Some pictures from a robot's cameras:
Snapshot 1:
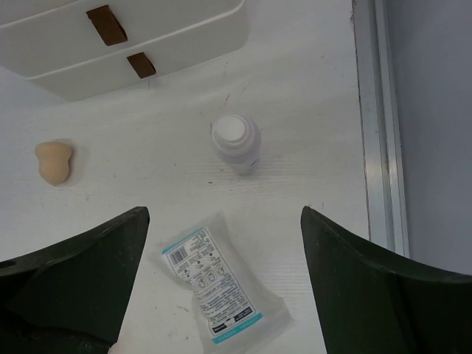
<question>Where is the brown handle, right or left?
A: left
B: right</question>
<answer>A</answer>
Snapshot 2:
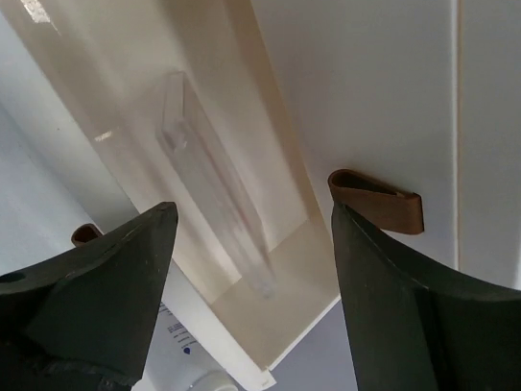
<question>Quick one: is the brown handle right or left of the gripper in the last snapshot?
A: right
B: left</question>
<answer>A</answer>
